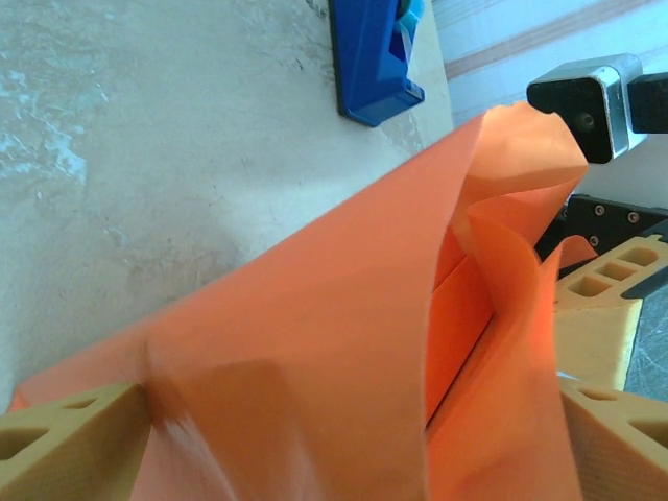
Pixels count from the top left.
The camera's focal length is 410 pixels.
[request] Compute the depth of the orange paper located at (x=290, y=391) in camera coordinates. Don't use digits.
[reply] Three inches.
